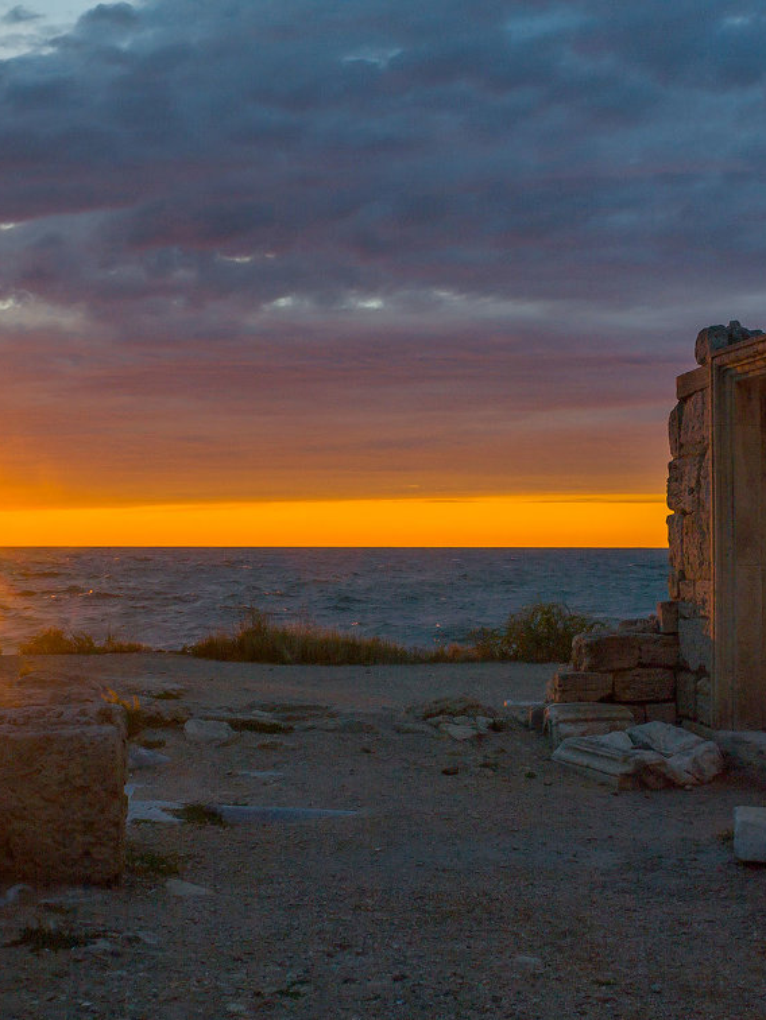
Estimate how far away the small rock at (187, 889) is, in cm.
548.4
